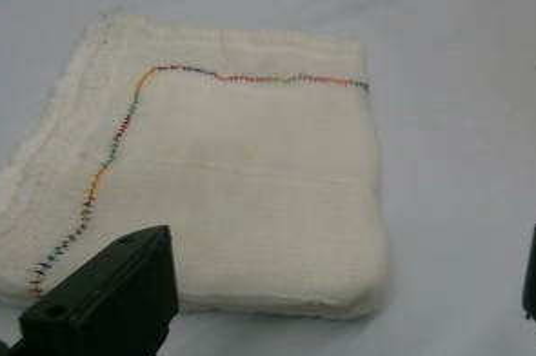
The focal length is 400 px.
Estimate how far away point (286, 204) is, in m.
0.157
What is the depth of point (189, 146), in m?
0.171
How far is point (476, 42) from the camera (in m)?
0.247
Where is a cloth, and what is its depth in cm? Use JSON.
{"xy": [202, 135], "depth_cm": 17.4}
